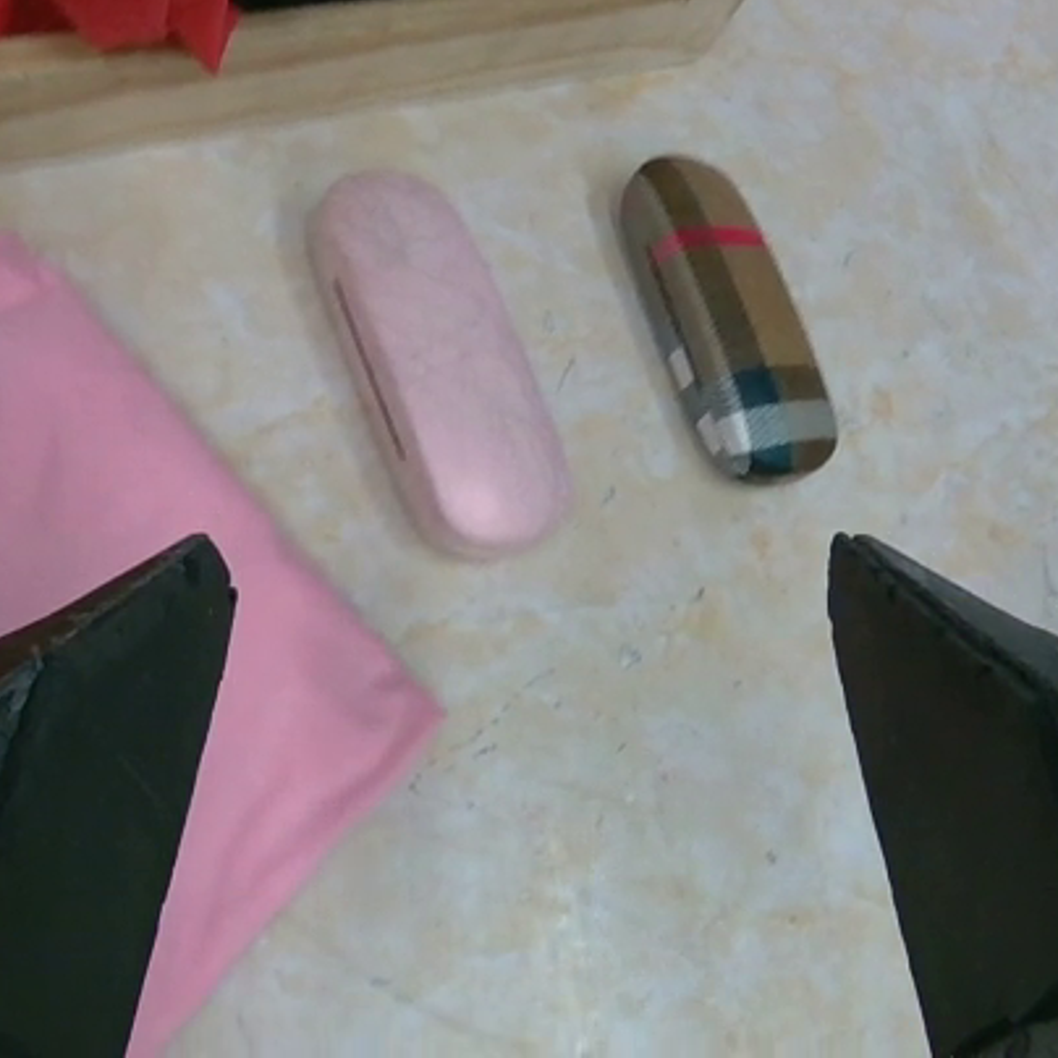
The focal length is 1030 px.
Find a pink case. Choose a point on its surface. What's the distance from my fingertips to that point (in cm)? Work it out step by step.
Where the fingertips would meet: pixel (530, 563), depth: about 14.9 cm
Pink case: pixel (454, 404), depth: about 36.6 cm
Ahead = object depth - fingertip depth = 36.6 - 14.9 = 21.7 cm
Right of the fingertips: about -2.6 cm
Down from the fingertips: about -2.9 cm
Distance = sqrt(ahead^2 + right^2 + down^2) = sqrt(21.7^2 + (-2.6)^2 + (-2.9)^2) = 22.0 cm
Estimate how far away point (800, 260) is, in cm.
51.5
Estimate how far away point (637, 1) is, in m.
0.476
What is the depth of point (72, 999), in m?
0.099
